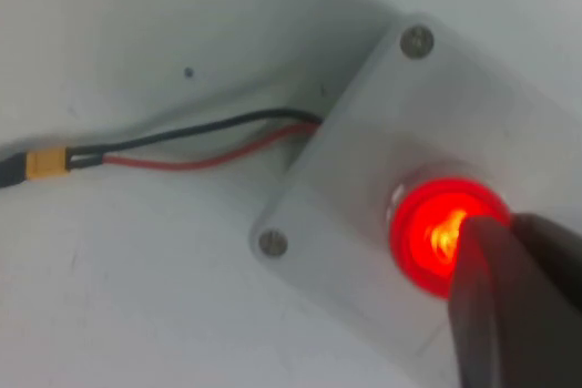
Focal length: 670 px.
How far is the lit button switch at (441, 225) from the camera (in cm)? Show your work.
True size ≈ 2.6 cm
Opposite edges: (403, 273), (478, 181)
Size in pixels = √((478 - 403)² + (273 - 181)²) = 119 px
Depth = focal length · true size / size in pixels = 670 · 2.6 / 119 = 14.6 cm
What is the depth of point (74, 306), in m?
0.260
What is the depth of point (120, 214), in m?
0.251
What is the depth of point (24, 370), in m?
0.267
